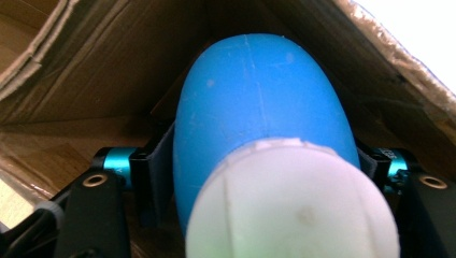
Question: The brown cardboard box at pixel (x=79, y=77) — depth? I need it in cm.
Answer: About 9.1 cm.

